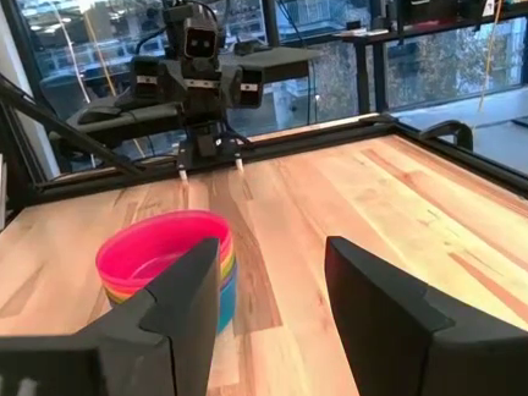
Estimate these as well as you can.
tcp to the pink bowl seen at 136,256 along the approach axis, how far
235 mm.
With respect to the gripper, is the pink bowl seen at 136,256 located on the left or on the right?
Left.
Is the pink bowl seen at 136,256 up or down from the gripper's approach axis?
Down.
